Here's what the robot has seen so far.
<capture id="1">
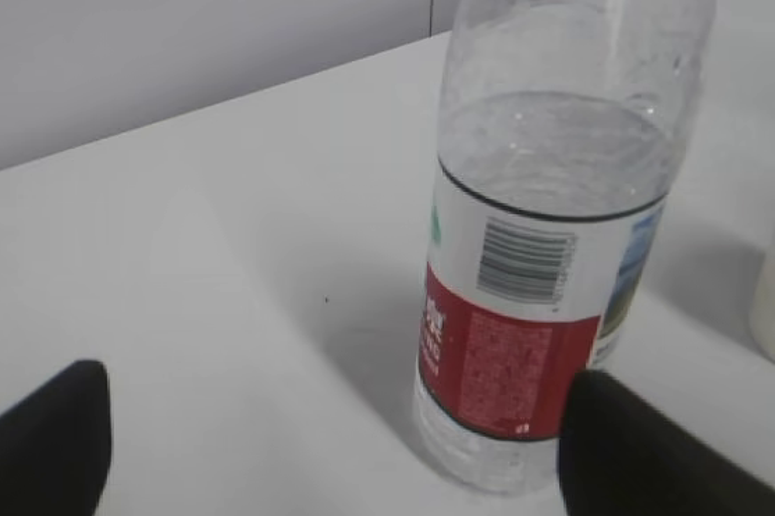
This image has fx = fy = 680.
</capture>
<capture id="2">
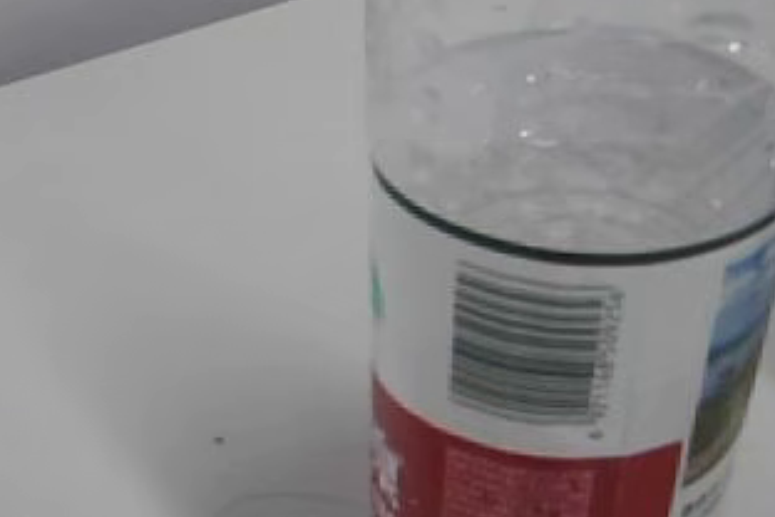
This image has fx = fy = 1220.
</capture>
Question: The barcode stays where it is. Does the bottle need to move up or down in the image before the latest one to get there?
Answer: down

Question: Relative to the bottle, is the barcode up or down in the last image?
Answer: down

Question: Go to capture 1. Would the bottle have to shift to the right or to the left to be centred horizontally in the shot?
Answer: left

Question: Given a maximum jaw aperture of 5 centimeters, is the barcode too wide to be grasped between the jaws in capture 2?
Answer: nope

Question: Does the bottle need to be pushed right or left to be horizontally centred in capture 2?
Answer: left

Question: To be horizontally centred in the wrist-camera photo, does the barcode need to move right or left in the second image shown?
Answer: left

